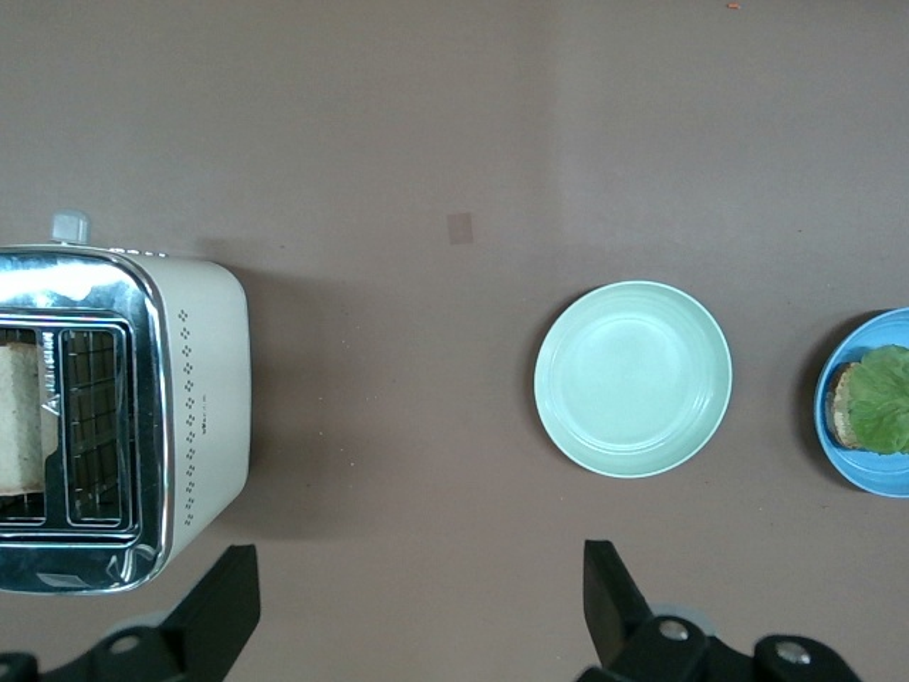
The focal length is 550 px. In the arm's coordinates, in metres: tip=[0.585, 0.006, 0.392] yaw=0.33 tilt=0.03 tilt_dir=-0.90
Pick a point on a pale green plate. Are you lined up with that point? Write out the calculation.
Pale green plate: pixel (632, 380)
Where the gripper would land: (445, 361)
Error right in the picture ~ 0.191 m
Error up in the picture ~ -0.022 m
Picture right, in the arm's axes = (cos(yaw), sin(yaw)) = (cos(0.33), sin(0.33)) = (0.946, 0.324)
Picture up, in the arm's axes = (-sin(yaw), cos(yaw)) = (-0.324, 0.946)
Move = error right * picture right + error up * picture up = 0.191 * (0.946, 0.324) + (-0.022) * (-0.324, 0.946) = (0.188, 0.041) m
New position = tip + move = (0.585, 0.006) + (0.188, 0.041) = (0.773, 0.047) m
Distance to move = sqrt(0.188**2 + 0.041**2) = 0.192 m
Lined up (within 0.02 m)? 0.192 >= 0.02, so no
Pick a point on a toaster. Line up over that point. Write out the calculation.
Toaster: pixel (124, 341)
Where the gripper would land: (445, 361)
Error right in the picture ~ -0.214 m
Error up in the picture ~ 0.047 m
Picture right, in the arm's axes = (cos(yaw), sin(yaw)) = (cos(0.33), sin(0.33)) = (0.946, 0.324)
Picture up, in the arm's axes = (-sin(yaw), cos(yaw)) = (-0.324, 0.946)
Move = error right * picture right + error up * picture up = -0.214 * (0.946, 0.324) + 0.047 * (-0.324, 0.946) = (-0.218, -0.025) m
New position = tip + move = (0.585, 0.006) + (-0.218, -0.025) = (0.367, -0.019) m
Distance to move = sqrt((-0.218)**2 + (-0.025)**2) = 0.219 m
Lined up to begin with (within 0.02 m)? 0.219 >= 0.02, so no
